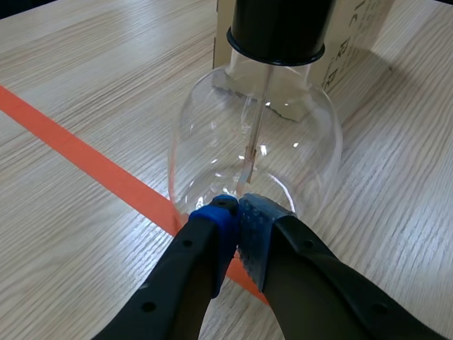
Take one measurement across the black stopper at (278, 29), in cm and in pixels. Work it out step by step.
Physical span ≈ 3.8 cm
Edge pixels: (228, 29), (327, 29)
Span in the image = 327 − 228 = 99 px
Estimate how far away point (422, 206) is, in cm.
23.0
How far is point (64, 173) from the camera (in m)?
0.231
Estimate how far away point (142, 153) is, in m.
0.247
